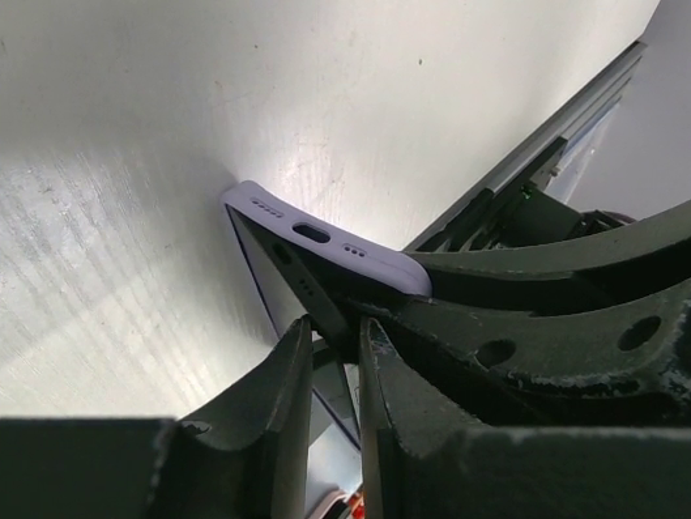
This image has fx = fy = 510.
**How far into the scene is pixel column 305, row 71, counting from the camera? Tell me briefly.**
The depth of pixel column 305, row 71 is 137 mm.

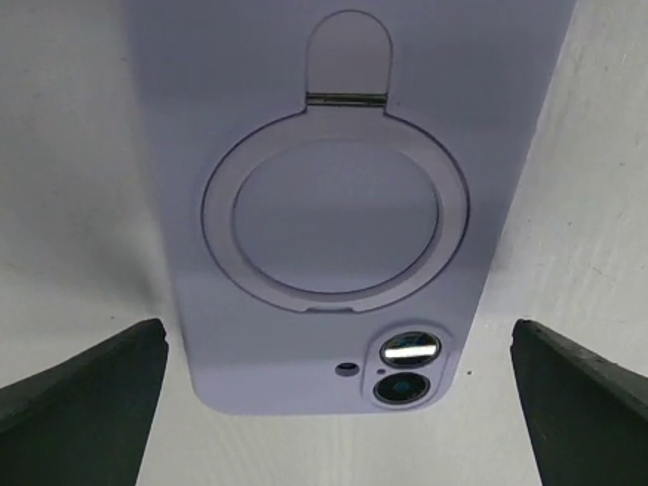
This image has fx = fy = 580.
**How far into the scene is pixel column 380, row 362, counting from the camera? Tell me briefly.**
The depth of pixel column 380, row 362 is 156 mm.

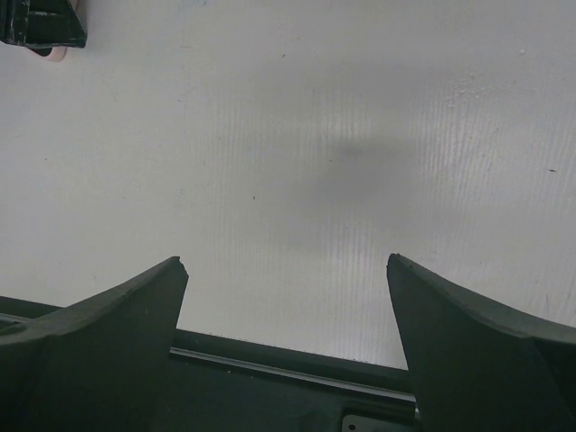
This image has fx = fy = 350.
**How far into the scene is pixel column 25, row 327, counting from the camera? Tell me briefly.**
The depth of pixel column 25, row 327 is 79 mm.

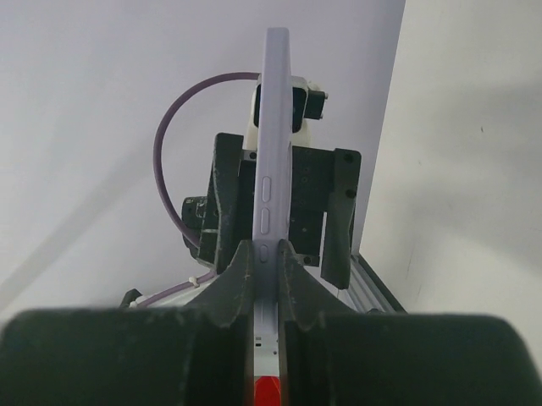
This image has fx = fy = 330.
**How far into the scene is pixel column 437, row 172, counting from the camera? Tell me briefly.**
The depth of pixel column 437, row 172 is 444 mm.

